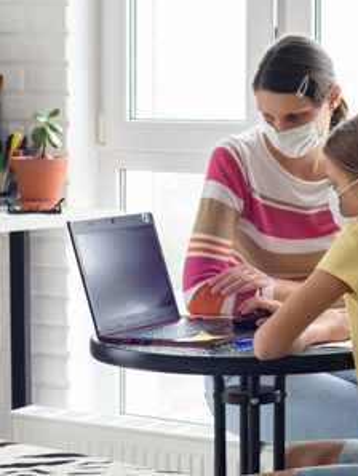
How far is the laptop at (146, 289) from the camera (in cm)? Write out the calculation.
Endpoints: (93, 329), (251, 329)
Real size: about 28.1 cm
Size in the image = 251 - 93 = 158 px
Focal length: about 1250 px
Depth = focal length * real size / size in the image = 1250 * 28.1 / 158 = 222.3 cm
